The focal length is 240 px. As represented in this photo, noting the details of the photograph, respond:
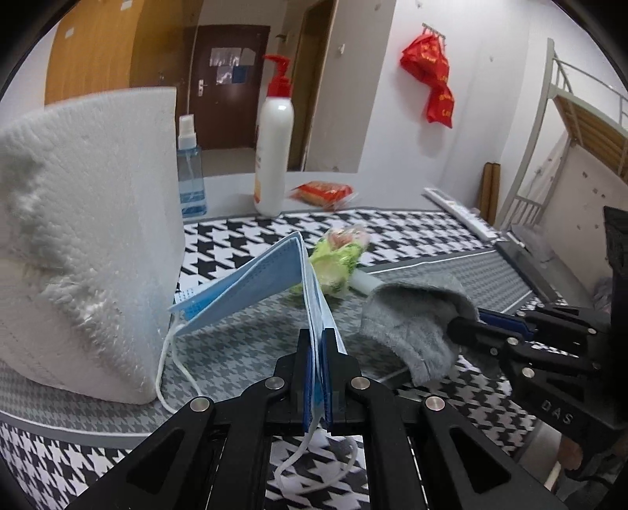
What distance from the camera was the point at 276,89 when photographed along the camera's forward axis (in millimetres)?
206

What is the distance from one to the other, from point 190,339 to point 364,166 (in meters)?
1.38

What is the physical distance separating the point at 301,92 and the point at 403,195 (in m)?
2.42

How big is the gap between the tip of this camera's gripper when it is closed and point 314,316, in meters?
0.02

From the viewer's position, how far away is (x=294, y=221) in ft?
0.97

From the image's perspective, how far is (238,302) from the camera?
14.4 cm

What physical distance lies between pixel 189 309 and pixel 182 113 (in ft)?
11.03

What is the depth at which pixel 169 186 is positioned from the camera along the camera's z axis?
6.21 inches

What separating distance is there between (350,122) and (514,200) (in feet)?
3.75

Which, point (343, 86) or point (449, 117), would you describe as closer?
point (449, 117)

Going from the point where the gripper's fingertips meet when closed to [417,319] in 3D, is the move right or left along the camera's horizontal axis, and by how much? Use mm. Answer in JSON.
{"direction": "right", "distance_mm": 66}

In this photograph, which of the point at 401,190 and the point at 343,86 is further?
the point at 343,86

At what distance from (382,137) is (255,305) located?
1.36m

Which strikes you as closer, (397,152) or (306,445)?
(306,445)

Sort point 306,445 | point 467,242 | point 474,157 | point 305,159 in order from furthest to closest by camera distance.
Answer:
point 305,159 → point 474,157 → point 467,242 → point 306,445

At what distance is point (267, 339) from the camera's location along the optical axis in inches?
6.59

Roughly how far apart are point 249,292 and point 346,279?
2.97 inches

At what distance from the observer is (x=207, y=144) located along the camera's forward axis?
9.719ft

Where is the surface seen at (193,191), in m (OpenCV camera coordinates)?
(-0.151, -0.100, 0.258)

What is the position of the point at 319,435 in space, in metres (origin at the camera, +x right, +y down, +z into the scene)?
(0.002, 0.097, 0.120)

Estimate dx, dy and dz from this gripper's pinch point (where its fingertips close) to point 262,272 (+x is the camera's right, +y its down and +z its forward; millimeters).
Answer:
(-31, -35, 10)

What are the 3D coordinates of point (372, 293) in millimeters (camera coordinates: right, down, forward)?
(36, 14, 152)

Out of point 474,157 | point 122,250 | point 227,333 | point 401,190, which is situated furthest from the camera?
point 474,157

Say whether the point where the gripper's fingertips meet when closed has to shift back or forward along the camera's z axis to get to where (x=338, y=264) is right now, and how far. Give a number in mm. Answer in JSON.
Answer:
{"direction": "forward", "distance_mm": 50}

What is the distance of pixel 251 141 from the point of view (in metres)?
3.21

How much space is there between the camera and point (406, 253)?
281 millimetres

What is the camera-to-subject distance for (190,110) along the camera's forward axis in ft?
8.21
